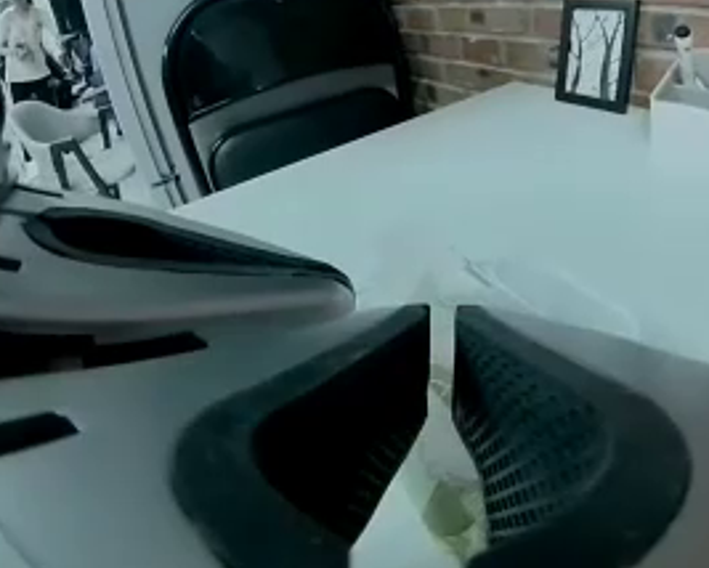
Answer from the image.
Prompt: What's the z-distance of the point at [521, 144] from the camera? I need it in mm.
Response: 415 mm

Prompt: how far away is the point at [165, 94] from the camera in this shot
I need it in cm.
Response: 58.0 cm

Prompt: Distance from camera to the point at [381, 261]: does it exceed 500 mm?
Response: nope

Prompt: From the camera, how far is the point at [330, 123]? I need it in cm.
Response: 71.5 cm

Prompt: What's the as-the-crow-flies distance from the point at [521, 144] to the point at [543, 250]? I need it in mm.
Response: 187 mm

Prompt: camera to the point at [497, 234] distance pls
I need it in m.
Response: 0.318 m

